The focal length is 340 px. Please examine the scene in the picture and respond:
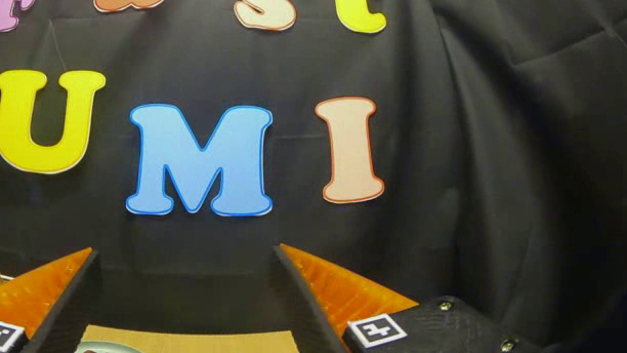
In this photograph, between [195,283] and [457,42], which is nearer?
[195,283]

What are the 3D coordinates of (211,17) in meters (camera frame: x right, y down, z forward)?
(-0.248, -0.476, 0.747)

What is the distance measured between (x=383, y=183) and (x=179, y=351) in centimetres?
66.5

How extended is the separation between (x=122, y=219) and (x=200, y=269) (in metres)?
0.231

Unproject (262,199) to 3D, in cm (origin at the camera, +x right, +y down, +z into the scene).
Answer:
(-11.8, 6.2, 77.8)

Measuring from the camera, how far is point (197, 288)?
28.63 inches

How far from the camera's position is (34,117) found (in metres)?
0.573

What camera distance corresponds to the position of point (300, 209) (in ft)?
2.662

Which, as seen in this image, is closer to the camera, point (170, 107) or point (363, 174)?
point (170, 107)

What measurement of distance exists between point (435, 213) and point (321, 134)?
0.401 m

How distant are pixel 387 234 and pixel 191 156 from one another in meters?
0.576

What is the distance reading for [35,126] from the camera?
57.5 centimetres

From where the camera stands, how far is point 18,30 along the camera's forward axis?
0.535 m

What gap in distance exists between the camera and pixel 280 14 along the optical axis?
816mm

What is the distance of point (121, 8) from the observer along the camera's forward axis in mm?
655

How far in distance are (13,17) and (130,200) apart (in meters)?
0.708

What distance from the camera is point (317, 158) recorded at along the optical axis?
0.829 meters

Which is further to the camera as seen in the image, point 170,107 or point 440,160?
point 440,160

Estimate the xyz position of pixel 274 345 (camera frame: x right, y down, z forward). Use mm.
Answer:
(-42, 439, 667)

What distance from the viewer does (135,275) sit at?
67.6 cm

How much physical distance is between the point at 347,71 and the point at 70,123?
0.747 m
